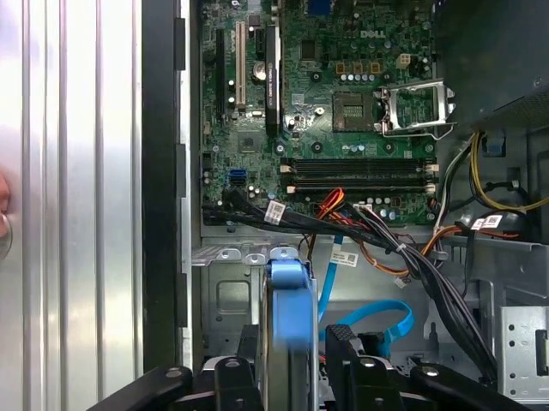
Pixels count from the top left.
Looking at this photo, is the spot at x=241, y=164 or the spot at x=171, y=216 farther from where the picture was taken?
A) the spot at x=171, y=216 B) the spot at x=241, y=164
B
What's the z-distance of the spot at x=88, y=52 from the camera?
A) 36.8 cm B) 52.5 cm C) 25.9 cm D) 74.8 cm
A
Find the depth of the spot at x=19, y=32.
A) 15.7 cm B) 36.8 cm C) 24.1 cm D) 10.3 cm
B
Find the distance between the spot at x=305, y=148 and the camera.
A) 60.4 cm B) 35.4 cm
B
Of the spot at x=496, y=378 and the spot at x=41, y=321, which one is farther from the camera?
A) the spot at x=496, y=378 B) the spot at x=41, y=321
B
